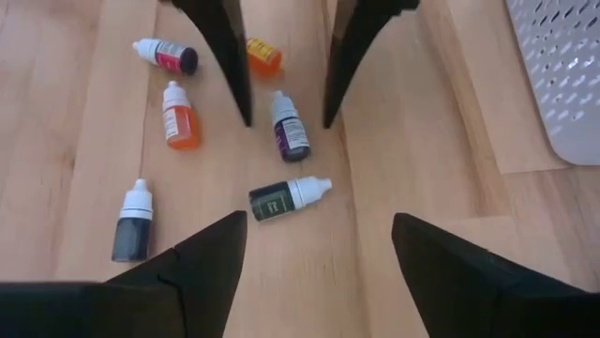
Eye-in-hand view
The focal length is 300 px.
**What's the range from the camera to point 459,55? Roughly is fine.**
~22 centimeters.

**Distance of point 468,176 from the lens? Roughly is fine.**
~19 centimeters.

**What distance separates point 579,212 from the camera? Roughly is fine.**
~18 centimeters.

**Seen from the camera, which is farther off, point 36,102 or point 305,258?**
Point 36,102.

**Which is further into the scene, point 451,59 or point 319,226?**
Point 451,59.

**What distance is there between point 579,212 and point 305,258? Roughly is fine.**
~16 centimeters.

